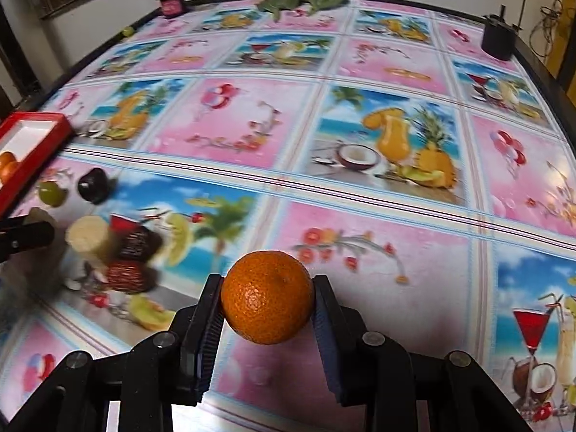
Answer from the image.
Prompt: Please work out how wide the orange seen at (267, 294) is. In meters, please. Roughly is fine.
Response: 0.03

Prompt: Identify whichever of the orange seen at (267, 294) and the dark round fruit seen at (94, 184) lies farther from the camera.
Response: dark round fruit

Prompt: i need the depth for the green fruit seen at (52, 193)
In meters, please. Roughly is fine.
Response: 0.23

